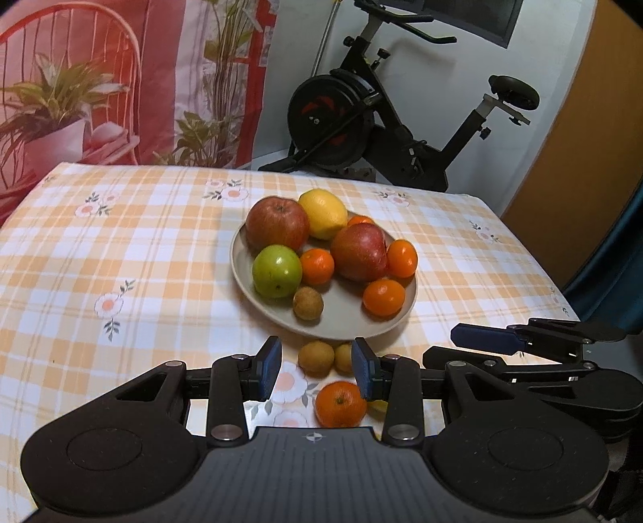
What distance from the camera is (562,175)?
1.916ft

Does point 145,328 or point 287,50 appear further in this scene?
point 287,50

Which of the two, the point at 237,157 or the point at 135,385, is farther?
the point at 237,157

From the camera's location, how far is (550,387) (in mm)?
102

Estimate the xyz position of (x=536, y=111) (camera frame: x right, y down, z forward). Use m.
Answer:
(0.974, -0.707, 0.898)

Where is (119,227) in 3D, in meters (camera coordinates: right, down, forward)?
(-0.234, -0.055, 0.305)

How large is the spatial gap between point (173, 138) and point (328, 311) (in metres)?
0.67

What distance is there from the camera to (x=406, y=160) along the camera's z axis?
1.18 m

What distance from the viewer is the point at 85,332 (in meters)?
0.21

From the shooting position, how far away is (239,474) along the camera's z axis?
4.6 cm

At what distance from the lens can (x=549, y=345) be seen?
158 millimetres

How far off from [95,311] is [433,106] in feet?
4.89

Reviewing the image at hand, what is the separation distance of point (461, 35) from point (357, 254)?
137.8cm

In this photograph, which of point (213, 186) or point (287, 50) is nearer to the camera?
point (213, 186)

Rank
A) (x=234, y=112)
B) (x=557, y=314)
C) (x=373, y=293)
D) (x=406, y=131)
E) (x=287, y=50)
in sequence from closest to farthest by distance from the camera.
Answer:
(x=373, y=293) < (x=557, y=314) < (x=234, y=112) < (x=406, y=131) < (x=287, y=50)

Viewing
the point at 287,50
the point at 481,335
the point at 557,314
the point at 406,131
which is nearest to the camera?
the point at 481,335

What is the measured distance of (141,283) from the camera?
0.26m

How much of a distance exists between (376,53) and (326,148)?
20.79 inches

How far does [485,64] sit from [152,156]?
1364mm

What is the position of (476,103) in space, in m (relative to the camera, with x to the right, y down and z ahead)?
(0.739, -0.769, 1.056)

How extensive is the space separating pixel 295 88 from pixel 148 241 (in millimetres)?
1432

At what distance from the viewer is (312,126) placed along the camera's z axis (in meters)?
1.33

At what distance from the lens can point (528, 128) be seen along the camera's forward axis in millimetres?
965
